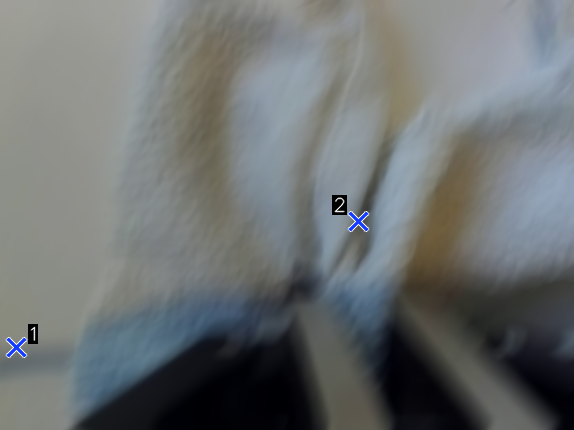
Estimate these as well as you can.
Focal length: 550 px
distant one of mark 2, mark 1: Mark 1.
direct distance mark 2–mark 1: 13.7 centimetres.
